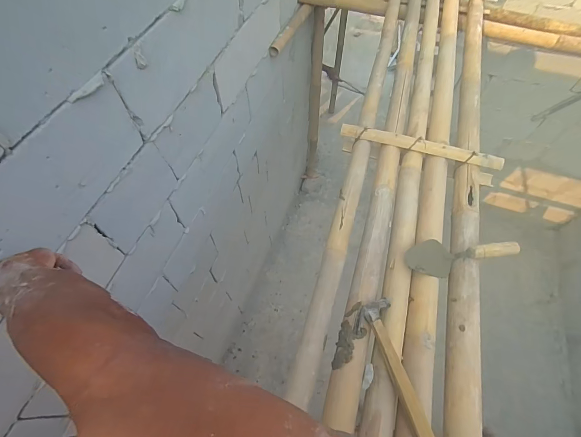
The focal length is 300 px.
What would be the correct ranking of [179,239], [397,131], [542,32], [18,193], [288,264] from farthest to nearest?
[288,264] → [542,32] → [179,239] → [397,131] → [18,193]

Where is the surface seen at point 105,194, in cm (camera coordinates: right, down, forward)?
(-42.3, -5.4, 69.3)

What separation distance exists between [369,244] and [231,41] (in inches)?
32.36

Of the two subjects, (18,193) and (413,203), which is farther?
(413,203)

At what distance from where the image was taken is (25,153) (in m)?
0.500

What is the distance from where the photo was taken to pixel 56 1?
47.7 centimetres

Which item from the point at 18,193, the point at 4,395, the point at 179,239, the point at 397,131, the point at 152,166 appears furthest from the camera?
the point at 179,239

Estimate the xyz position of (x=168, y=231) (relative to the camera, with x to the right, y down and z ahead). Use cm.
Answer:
(-40.0, 4.1, 99.5)

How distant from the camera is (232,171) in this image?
54.36 inches

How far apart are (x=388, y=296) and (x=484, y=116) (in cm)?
222.8

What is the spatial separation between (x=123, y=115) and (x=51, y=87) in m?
0.169

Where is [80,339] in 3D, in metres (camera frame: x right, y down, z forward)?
(-0.133, 0.077, 0.192)

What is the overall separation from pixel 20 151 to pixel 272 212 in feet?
5.850

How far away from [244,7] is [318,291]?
977mm

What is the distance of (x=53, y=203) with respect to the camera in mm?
580

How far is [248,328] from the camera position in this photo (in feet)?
7.656

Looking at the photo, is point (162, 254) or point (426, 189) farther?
point (162, 254)

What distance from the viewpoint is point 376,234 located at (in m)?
0.751

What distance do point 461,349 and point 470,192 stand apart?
1.380ft

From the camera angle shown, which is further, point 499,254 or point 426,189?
point 426,189

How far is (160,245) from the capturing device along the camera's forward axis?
3.206 feet

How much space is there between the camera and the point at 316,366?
60.6cm

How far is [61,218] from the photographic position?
60.5 centimetres
